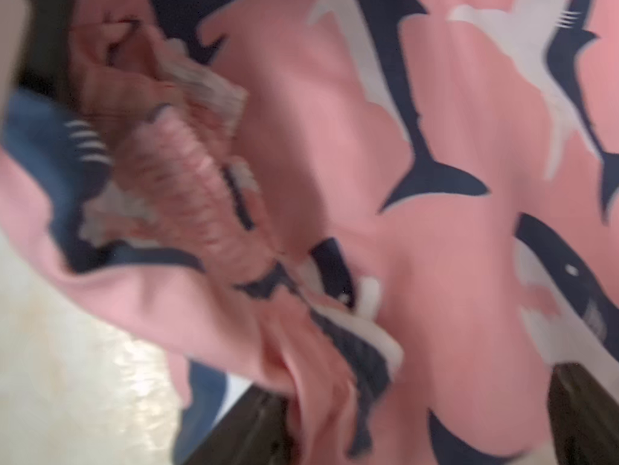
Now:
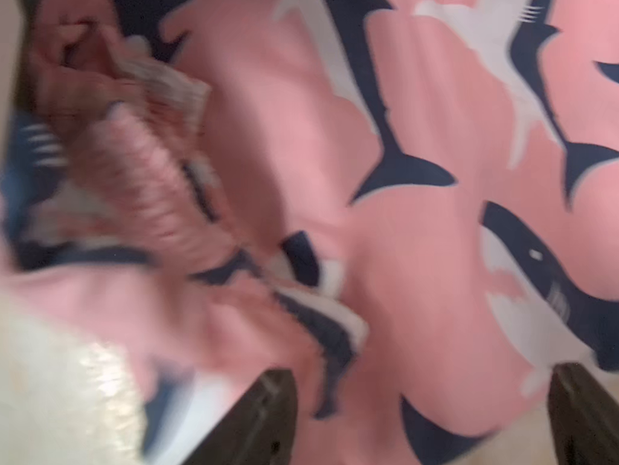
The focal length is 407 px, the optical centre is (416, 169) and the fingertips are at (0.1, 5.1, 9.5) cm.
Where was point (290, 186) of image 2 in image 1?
[322, 192]
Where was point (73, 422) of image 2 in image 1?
[107, 420]
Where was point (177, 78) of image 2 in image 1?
[217, 81]
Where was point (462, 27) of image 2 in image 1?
[498, 33]
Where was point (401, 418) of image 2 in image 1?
[428, 434]
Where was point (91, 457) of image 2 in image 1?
[123, 455]
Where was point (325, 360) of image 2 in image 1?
[358, 389]
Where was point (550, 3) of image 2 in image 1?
[589, 8]
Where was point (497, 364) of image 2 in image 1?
[528, 382]
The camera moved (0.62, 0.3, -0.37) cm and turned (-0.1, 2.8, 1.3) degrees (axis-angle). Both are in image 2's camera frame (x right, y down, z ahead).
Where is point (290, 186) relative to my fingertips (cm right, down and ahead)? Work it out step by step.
Match in image 1: (322, 192)
Lens distortion: small
Corrected for the turn = (322, 192) rotated by (0.1, -2.8, -1.3) degrees = (301, 194)
Disparity in x = 301 - 290 = 11 px
Pixels from centre = 301 - 416 = -115 px
Depth = (focal length · move right - pixels from centre · move ahead) / disparity = (407 · 0.62 - (-115) · (-0.37)) / 11 = (252.34 - 42.55) / 11 = 209.79 / 11 = 19.1 cm
Right of the camera = (x - centre x) · depth / focal length = (290 - 416) · 19.1 / 407 = -5.9 cm
Down from the camera = (y - centre y) · depth / focal length = (186 - 169) · 19.1 / 407 = 0.8 cm
Offset = (right, down, depth) - fingertips = (-5.9, 0.8, 19.1) - (0.1, 5.1, 9.5) = (-6.0, -4.3, 9.6) cm
If I closed now, would that point be between the fingertips? no
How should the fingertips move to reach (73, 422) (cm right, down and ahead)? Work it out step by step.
Match in image 1: (107, 420)
Lens distortion: small
Corrected for the turn = (107, 420) rotated by (0.1, -2.8, -1.3) degrees = (81, 436)
Disparity in y = 436 - 422 = 14 px
Pixels from centre = 436 - 169 = 267 px
Depth = (focal length · move down - pixels from centre · move ahead) / disparity = (407 · 0.3 - 267 · (-0.37)) / 14 = (122.1 - (-98.79)) / 14 = 220.89 / 14 = 15.8 cm
Right of the camera ≈ -13.4 cm
Down from the camera ≈ 9.2 cm
Offset = (right, down, depth) - fingertips = (-13.4, 9.2, 15.8) - (0.1, 5.1, 9.5) = (-13.5, 4.1, 6.3) cm
If I closed now, would that point be between the fingertips? no
